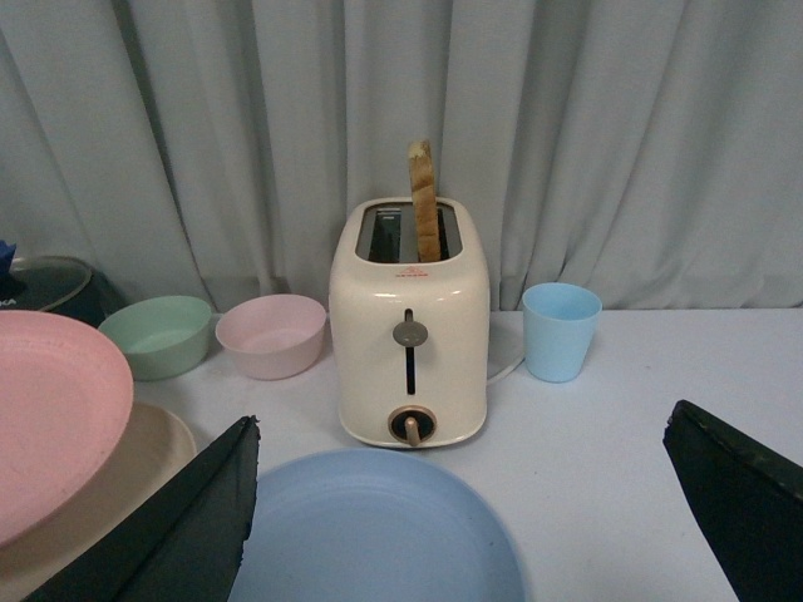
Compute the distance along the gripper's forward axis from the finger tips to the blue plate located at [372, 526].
15.8 centimetres from the fingertips.
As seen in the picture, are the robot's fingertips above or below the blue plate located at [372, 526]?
The robot's fingertips appear above the blue plate located at [372, 526] in the picture.
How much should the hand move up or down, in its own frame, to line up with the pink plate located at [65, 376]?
Move 18.2 centimetres down.
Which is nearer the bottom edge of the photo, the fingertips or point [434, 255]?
The fingertips are closer to the bottom edge than point [434, 255].
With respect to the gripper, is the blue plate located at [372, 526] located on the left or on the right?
The answer is left.
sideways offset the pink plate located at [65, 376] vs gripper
From here, 28.4 centimetres left.
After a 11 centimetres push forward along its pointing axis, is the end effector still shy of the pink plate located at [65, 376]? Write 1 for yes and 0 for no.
1
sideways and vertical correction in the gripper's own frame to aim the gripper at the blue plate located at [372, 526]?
Go 3.0 centimetres left and 25.0 centimetres down.
